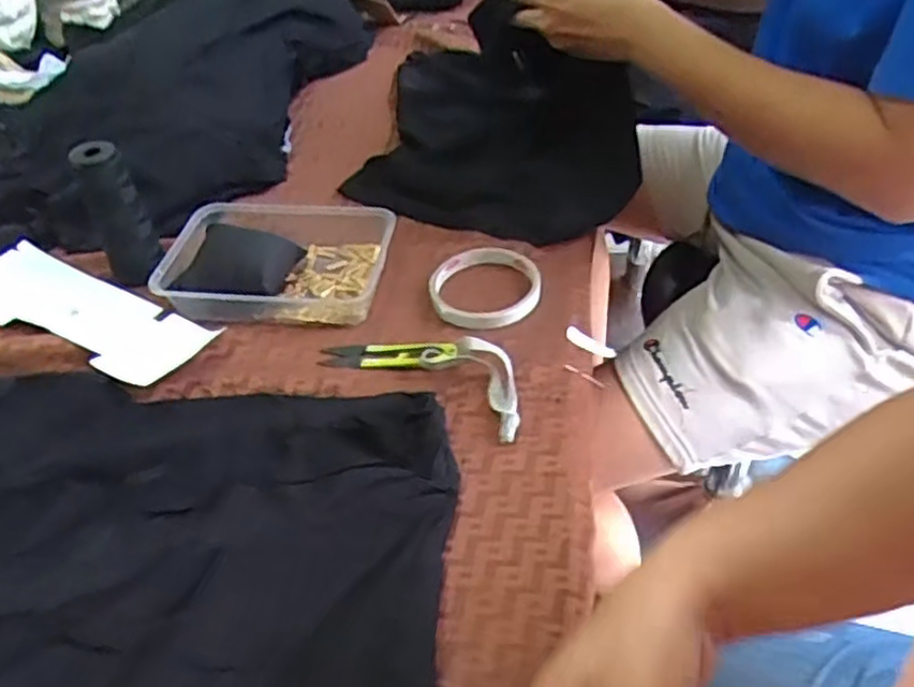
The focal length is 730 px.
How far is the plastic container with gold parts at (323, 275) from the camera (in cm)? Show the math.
Opposite edges: (160, 262), (384, 267)
True size ≈ 18.2 cm
Size in pixels = √((384 - 160)² + (267 - 262)²) = 224 px
Depth = focal length × true size / size in pixels = 730 × 18.2 / 224 = 59.3 cm
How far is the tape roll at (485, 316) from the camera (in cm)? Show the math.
Opposite edges: (428, 288), (541, 288)
True size ≈ 8.8 cm
Size in pixels = 541 - 428 = 113 px
Depth = focal length × true size / size in pixels = 730 × 8.8 / 113 = 56.8 cm
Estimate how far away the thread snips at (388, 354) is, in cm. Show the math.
Opposite edges: (322, 360), (456, 356)
True size ≈ 9.6 cm
Size in pixels = √((456 - 322)² + (360 - 356)²) = 134 px
Depth = focal length × true size / size in pixels = 730 × 9.6 / 134 = 52.3 cm
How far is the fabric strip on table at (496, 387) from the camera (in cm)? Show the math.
Opposite edges: (422, 352), (514, 440)
True size ≈ 8.6 cm
Size in pixels = √((514 - 422)² + (440 - 352)²) = 127 px
Depth = focal length × true size / size in pixels = 730 × 8.6 / 127 = 49.4 cm
